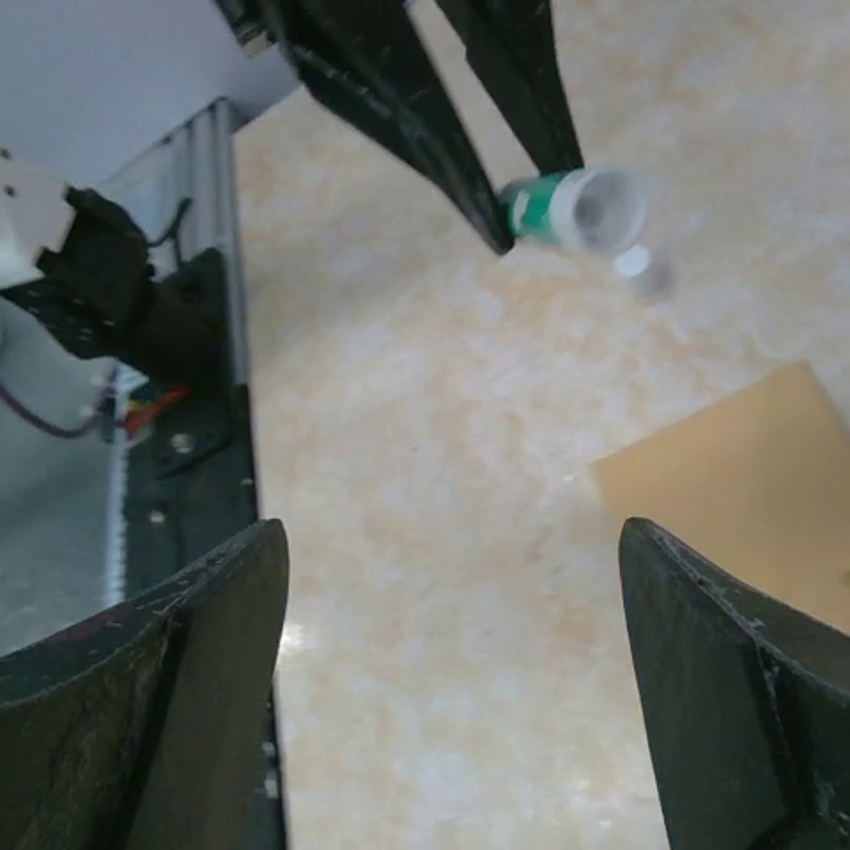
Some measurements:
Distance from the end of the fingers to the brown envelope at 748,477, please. 9 inches in a straight line.
